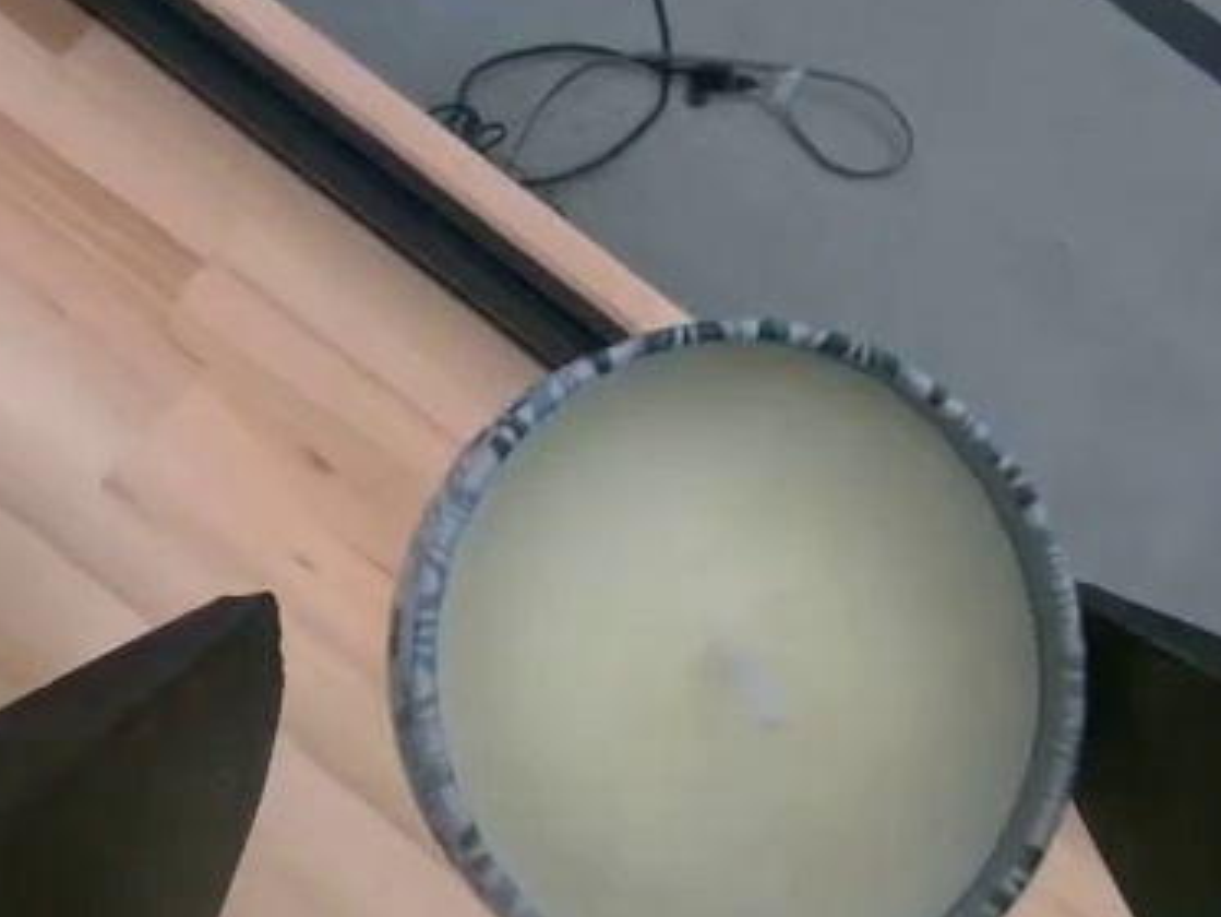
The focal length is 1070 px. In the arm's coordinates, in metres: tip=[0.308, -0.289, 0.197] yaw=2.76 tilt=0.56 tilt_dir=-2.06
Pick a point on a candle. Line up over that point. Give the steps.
Candle: pixel (741, 630)
Where the gripper would land: (668, 626)
Offset right in the picture: about 0.004 m
Offset up in the picture: about 0.000 m
Picture right, in the arm's axes = (cos(yaw), sin(yaw)) = (cos(2.76), sin(2.76)) = (-0.928, 0.372)
Picture up, in the arm's axes = (-sin(yaw), cos(yaw)) = (-0.372, -0.928)
Move = offset right * picture right + offset up * picture up = 0.004 * (-0.928, 0.372) + 0.000 * (-0.372, -0.928) = (-0.004, 0.001) m
Goal = tip + move = (0.308, -0.289) + (-0.004, 0.001) = (0.304, -0.288) m
Length of the move = sqrt((-0.004)^2 + 0.001^2) = 0.004 m
Lined up to begin with (within 0.02 m)? 0.004 < 0.02, so yes
